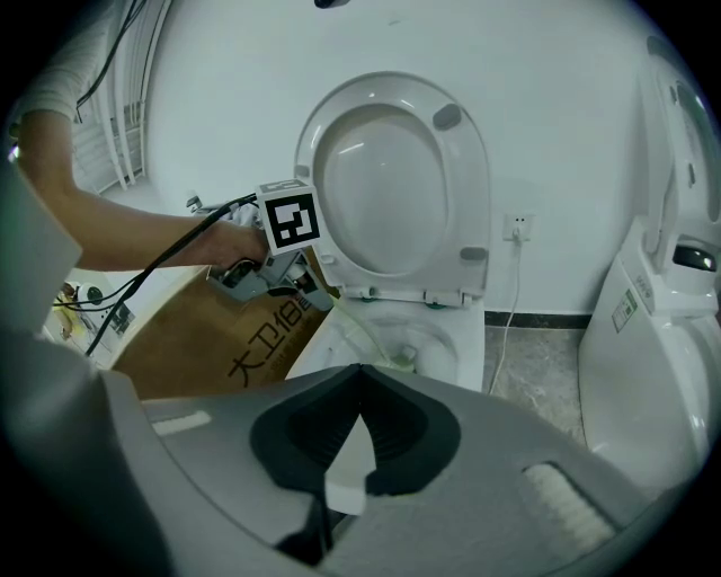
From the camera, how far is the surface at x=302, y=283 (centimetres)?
22 centimetres
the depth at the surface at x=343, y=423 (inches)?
3 inches
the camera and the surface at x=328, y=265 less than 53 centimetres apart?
Yes
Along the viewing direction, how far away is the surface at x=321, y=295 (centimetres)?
25 centimetres
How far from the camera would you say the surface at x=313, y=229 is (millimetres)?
182 millimetres
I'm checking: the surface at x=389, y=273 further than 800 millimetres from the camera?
No
